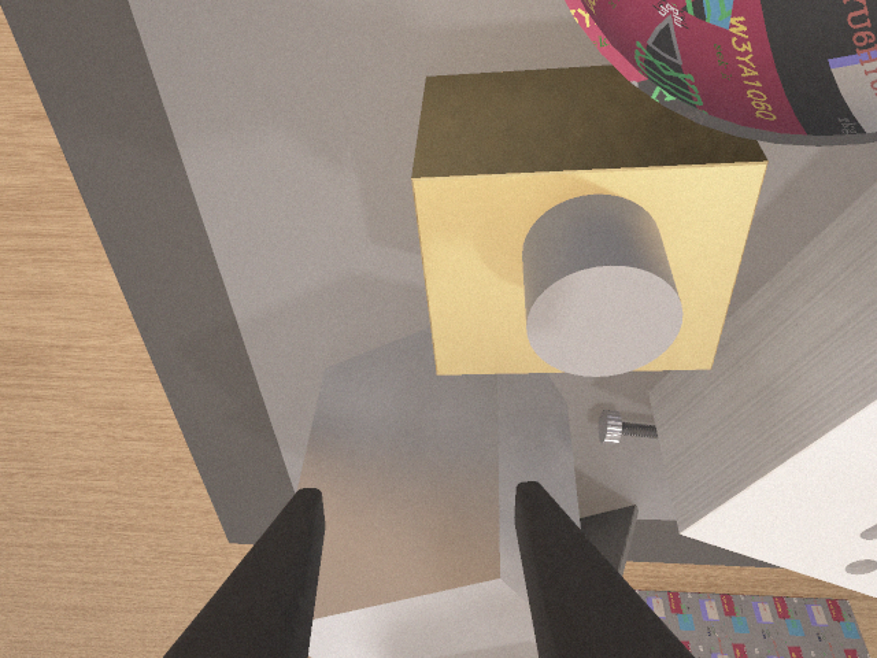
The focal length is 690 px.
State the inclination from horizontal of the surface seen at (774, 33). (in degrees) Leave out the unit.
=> 51
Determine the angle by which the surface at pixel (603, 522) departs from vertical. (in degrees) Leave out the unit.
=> 39
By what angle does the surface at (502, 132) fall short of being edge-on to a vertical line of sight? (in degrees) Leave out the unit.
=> 0
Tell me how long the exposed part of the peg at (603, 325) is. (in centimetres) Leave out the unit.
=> 3
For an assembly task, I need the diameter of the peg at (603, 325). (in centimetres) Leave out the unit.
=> 3
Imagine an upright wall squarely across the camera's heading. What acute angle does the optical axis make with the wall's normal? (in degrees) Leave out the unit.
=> 46
